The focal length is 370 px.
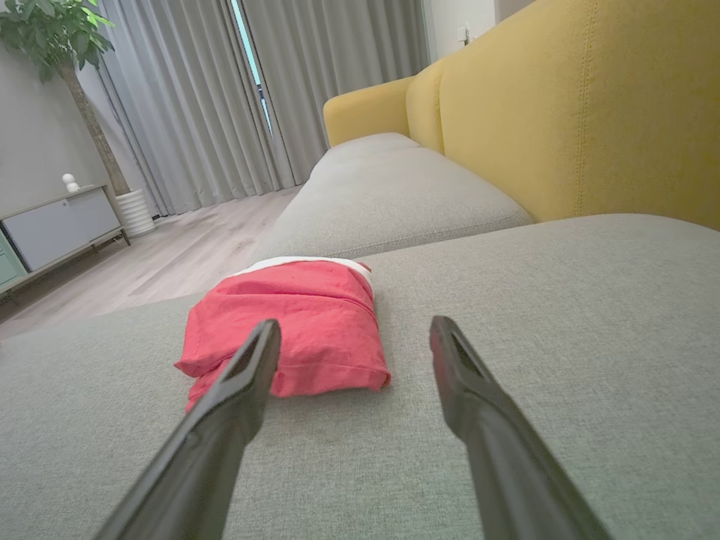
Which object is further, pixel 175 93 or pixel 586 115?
pixel 175 93

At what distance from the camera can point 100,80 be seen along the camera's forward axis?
3.534m

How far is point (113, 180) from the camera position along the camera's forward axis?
314.5 cm

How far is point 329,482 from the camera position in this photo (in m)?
0.195

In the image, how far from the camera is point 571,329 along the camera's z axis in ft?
0.877

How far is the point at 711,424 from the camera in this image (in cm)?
18.4

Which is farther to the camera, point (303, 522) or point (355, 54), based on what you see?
point (355, 54)

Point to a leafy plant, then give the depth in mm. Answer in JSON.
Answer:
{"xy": [50, 34], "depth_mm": 2628}

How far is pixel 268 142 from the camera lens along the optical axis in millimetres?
3762

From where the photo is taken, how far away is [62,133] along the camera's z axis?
2971 mm

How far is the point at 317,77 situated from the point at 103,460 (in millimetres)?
3815

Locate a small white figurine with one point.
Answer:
(69, 183)

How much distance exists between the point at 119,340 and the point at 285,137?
363.2cm

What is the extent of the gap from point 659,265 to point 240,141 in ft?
12.816

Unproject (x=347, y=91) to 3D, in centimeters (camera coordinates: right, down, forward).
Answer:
(-11.8, -165.3, 356.4)

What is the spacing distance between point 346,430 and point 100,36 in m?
3.724

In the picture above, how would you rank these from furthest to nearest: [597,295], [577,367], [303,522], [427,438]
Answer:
[597,295] > [577,367] > [427,438] > [303,522]

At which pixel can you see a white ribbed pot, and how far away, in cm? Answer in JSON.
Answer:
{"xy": [135, 211], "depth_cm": 318.6}

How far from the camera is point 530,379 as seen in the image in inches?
9.16

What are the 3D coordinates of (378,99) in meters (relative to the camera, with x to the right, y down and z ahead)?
(0.128, -1.208, 2.723)
